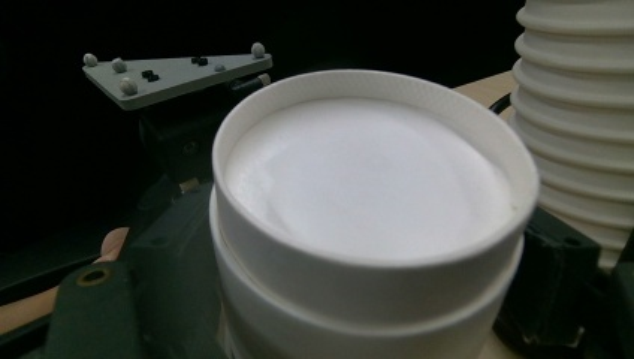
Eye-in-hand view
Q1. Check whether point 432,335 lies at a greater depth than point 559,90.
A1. no

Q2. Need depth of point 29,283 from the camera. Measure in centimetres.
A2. approximately 35.9 centimeters

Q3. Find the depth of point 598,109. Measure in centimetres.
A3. approximately 11.6 centimeters

